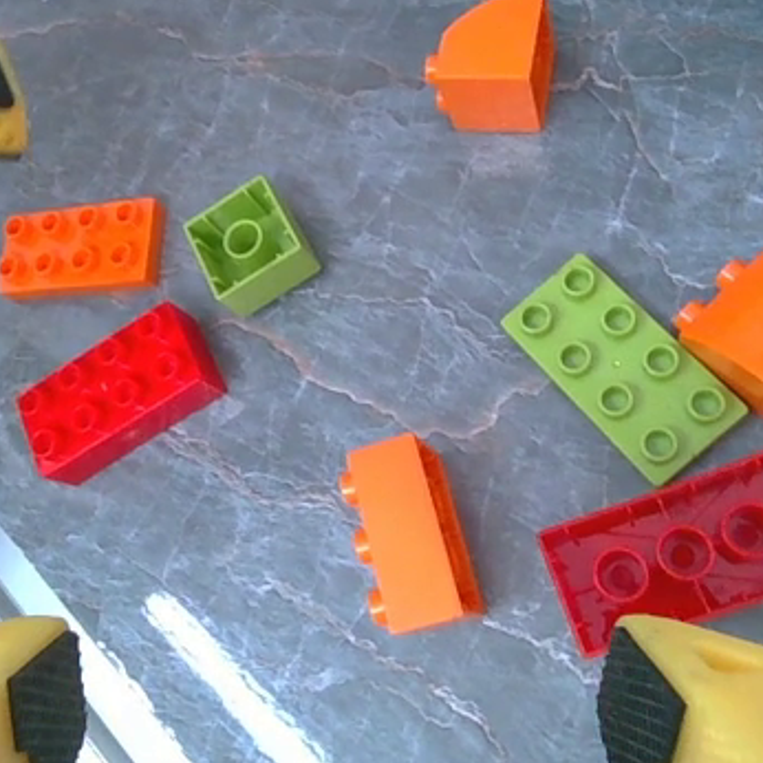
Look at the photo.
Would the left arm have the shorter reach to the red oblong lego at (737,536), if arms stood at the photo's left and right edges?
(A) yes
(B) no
(B)

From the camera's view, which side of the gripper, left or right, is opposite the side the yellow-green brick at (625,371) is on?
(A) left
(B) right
(A)

